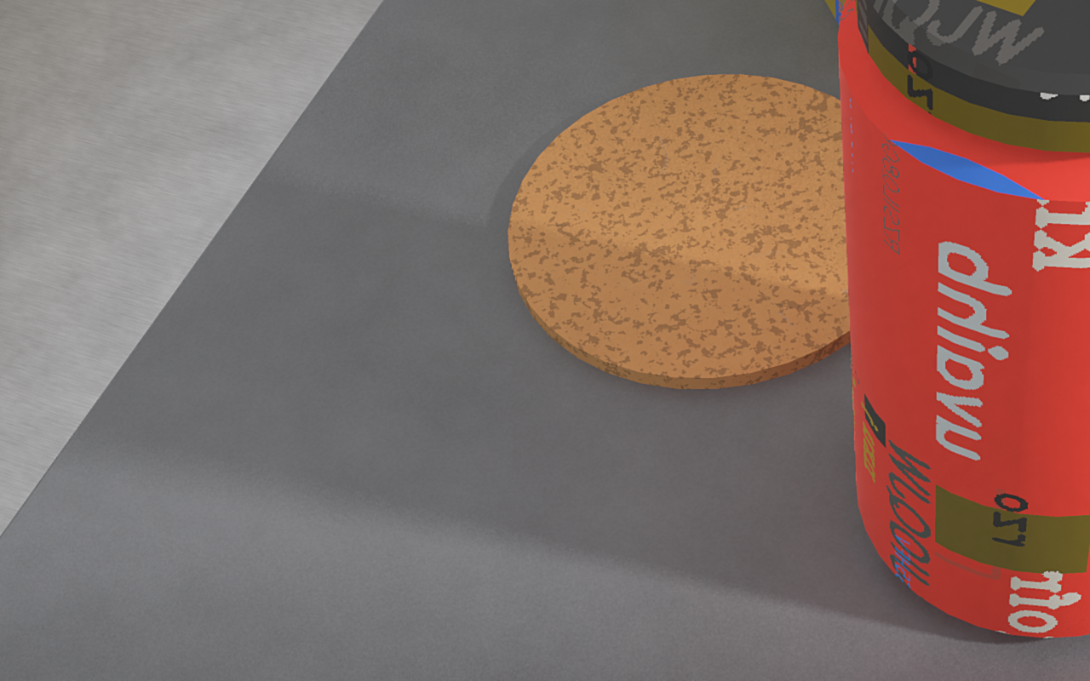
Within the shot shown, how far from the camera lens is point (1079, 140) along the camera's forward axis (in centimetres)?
27.3

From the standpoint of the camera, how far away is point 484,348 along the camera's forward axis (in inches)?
17.42

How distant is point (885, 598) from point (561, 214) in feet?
0.408

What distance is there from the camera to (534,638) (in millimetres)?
394

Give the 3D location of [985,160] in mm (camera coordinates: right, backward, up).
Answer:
(63, -282, 26)

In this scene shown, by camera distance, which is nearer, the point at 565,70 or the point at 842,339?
the point at 842,339

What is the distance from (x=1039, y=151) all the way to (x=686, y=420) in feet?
0.506

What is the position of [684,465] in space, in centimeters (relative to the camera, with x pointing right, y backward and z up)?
(2.9, -41.5, -2.6)

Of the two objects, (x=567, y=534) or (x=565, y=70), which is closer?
(x=567, y=534)

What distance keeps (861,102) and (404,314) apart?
17.7cm

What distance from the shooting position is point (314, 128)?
496 millimetres

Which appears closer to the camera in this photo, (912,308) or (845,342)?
(912,308)

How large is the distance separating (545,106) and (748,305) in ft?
0.283

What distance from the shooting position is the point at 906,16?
27.8cm

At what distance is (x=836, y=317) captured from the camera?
42.8 cm

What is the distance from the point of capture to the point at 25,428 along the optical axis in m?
1.366

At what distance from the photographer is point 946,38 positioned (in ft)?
0.900

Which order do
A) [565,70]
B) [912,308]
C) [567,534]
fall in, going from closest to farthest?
[912,308], [567,534], [565,70]

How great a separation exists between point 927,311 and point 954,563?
0.226 feet

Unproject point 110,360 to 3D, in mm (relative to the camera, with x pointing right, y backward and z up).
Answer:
(-306, -1394, -14)

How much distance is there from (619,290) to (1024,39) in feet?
0.589

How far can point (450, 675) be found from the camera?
1.283ft

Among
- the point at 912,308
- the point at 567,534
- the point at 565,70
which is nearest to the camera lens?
the point at 912,308
